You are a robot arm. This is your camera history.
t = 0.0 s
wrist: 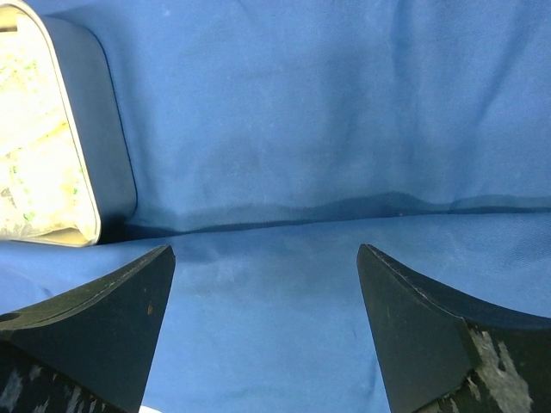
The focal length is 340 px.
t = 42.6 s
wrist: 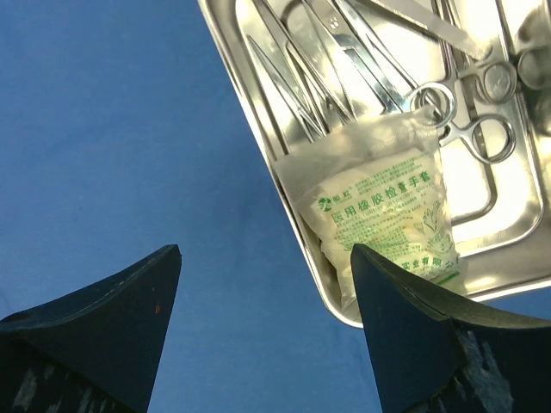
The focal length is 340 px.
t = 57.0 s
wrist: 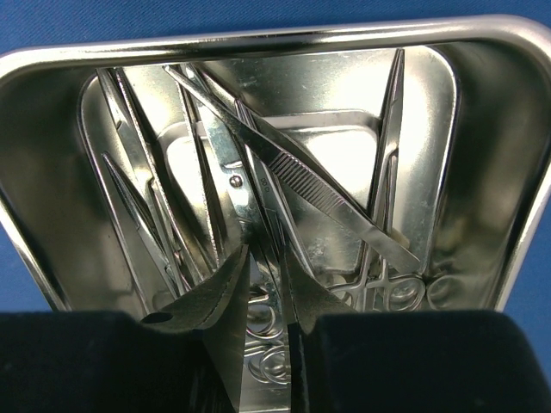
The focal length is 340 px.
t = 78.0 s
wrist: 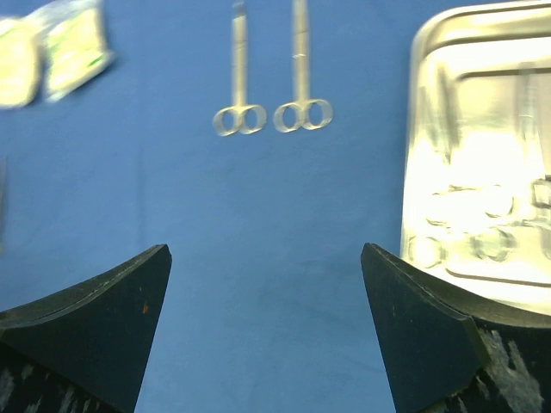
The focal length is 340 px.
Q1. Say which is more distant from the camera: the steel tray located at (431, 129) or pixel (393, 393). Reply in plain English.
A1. That would be the steel tray located at (431, 129).

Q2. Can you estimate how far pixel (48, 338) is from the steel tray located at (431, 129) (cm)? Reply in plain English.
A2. roughly 30.0 cm

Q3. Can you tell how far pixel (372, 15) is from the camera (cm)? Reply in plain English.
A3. It's roughly 30.9 cm from the lens.

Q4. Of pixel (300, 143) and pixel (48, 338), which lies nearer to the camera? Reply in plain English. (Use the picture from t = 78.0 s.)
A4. The nearer one is pixel (48, 338).

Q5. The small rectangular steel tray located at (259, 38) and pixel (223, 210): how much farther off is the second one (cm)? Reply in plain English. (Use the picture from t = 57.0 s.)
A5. By about 6.1 cm.

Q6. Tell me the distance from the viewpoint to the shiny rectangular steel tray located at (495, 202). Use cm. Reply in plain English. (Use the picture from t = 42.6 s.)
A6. The shiny rectangular steel tray located at (495, 202) sits about 22.2 cm away.

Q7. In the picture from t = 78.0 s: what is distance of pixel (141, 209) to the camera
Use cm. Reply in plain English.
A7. Maybe 38.3 cm.

